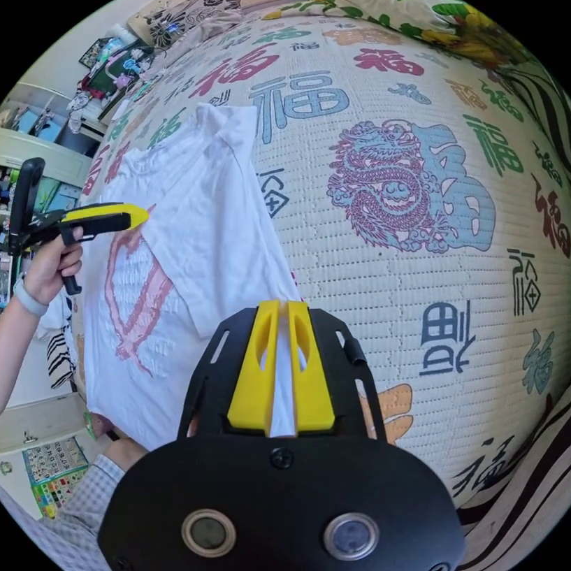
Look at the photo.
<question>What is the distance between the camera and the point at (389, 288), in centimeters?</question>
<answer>Approx. 17.1 cm</answer>
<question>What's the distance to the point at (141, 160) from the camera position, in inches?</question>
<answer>Approx. 12.9 in</answer>
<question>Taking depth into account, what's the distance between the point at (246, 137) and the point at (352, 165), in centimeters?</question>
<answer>Approx. 16.0 cm</answer>
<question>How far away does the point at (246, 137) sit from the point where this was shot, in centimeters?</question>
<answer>Approx. 23.8 cm</answer>
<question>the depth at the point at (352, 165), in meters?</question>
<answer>Approx. 0.190 m</answer>
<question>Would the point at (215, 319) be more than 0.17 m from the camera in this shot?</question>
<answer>Yes</answer>
